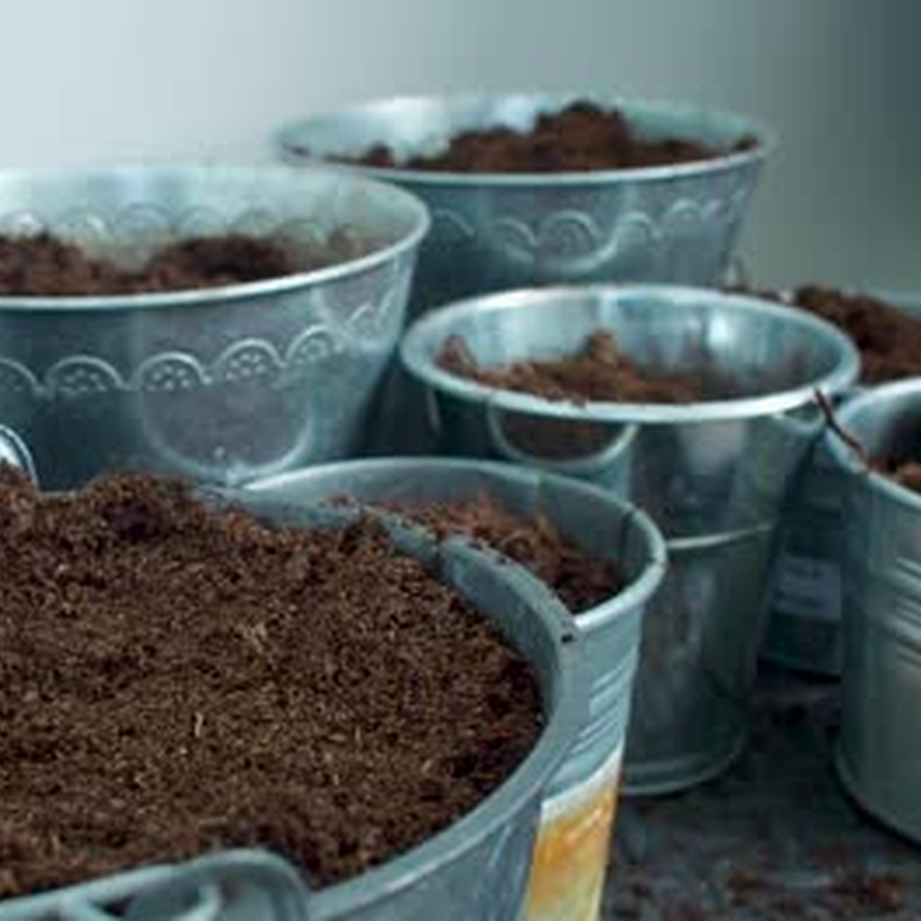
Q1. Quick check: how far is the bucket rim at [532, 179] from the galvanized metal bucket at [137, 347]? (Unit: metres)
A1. 0.232 m

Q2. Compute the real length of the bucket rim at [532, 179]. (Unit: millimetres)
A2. Around 231 mm, longest side.

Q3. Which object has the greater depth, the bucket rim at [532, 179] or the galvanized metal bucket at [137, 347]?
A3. The bucket rim sits farther back.

